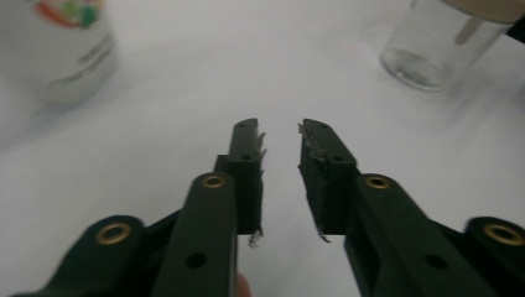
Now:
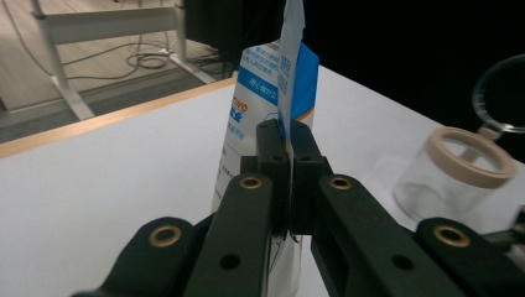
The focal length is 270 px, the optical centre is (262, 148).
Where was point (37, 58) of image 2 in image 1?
out of view
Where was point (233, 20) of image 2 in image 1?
out of view
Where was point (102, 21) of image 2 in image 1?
out of view
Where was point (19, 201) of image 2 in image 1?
out of view
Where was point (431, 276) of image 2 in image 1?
on the gripper
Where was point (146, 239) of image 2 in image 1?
on the gripper
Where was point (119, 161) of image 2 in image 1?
out of view
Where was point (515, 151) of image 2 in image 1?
out of view
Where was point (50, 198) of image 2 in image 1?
out of view
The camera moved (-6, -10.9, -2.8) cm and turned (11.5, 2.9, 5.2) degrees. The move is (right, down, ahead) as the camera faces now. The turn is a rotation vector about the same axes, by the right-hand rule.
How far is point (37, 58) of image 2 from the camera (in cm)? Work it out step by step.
Same point in image 1: out of view, so can't triangulate
Estimated depth ≈ 168.1 cm
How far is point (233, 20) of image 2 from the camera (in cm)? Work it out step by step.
Same point in image 1: out of view, so can't triangulate
Estimated depth ≈ 178.6 cm
